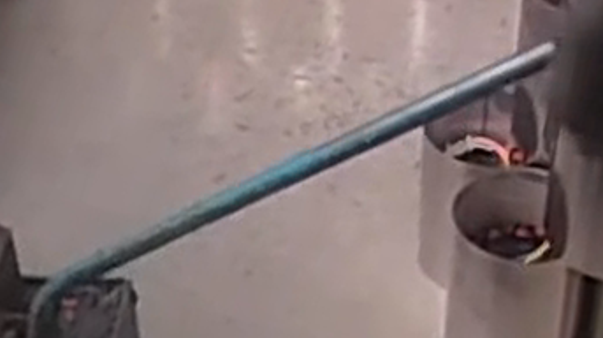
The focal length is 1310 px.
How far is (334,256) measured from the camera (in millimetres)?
1255

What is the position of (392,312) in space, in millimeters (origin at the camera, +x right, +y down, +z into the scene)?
(85, 132, 1219)

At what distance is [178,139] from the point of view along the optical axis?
4.696ft

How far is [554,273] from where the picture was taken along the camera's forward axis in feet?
3.445

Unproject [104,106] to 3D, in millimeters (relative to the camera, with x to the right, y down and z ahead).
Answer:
(-224, -71, 1498)

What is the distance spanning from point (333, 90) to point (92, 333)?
0.685 m

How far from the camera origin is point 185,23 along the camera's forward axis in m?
1.622

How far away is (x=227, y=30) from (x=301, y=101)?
0.175 metres

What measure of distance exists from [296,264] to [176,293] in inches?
4.58

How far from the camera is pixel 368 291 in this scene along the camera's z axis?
1.233 meters

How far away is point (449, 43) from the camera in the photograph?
5.173ft

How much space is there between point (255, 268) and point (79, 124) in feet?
1.076

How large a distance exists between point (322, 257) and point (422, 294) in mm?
102

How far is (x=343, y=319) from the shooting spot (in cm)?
121.6

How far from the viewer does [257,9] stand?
1648mm

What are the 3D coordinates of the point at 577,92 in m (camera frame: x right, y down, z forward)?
(0.105, -0.029, 0.497)

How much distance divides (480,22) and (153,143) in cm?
44.6

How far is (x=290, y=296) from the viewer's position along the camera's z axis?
4.028ft
